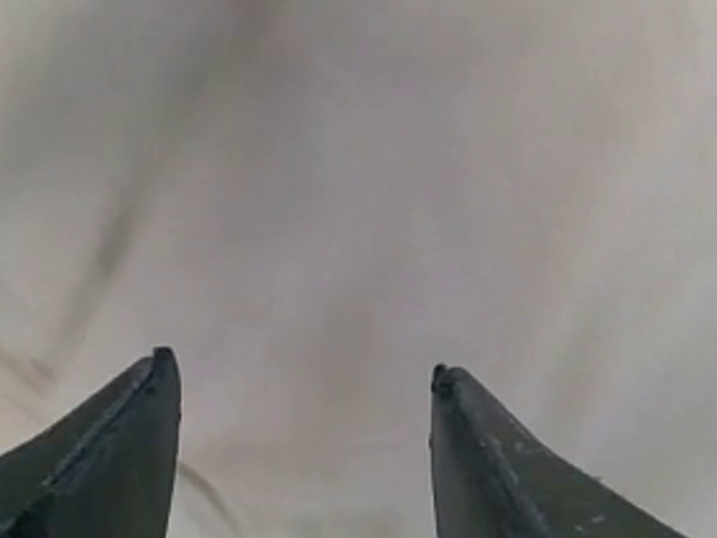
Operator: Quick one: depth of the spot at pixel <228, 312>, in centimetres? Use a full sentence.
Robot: From where the picture was taken, the spot at pixel <228, 312> is about 23.4 cm away.
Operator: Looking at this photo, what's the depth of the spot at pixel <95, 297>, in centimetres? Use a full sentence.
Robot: The spot at pixel <95, 297> is at a depth of 22.6 cm.
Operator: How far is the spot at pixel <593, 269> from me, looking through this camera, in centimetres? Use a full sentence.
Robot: Seen from the camera, the spot at pixel <593, 269> lies at a depth of 24.9 cm.
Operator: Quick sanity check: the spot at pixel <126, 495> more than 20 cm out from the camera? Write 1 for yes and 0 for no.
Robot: 0
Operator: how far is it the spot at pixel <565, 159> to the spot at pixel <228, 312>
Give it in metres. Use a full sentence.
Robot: In the real scene, the spot at pixel <565, 159> and the spot at pixel <228, 312> are separated by 0.087 m, point to point.
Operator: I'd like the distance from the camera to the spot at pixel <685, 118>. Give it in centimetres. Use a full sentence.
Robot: The spot at pixel <685, 118> lies at roughly 24.0 cm from the camera.
